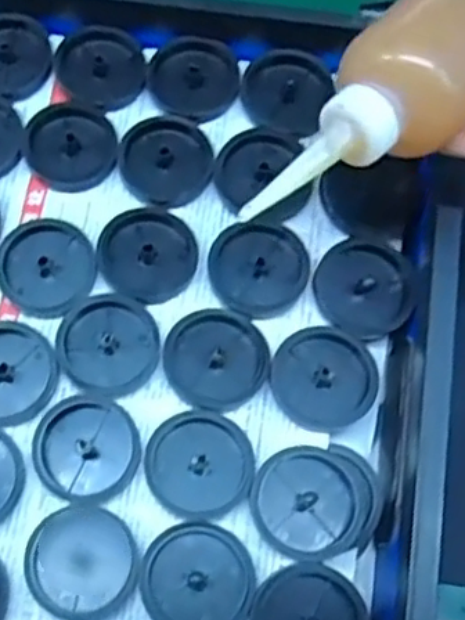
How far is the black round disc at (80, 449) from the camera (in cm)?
40.6
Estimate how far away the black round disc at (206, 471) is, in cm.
39.7
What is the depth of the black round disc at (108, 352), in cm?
41.2
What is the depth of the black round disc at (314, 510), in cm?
37.7
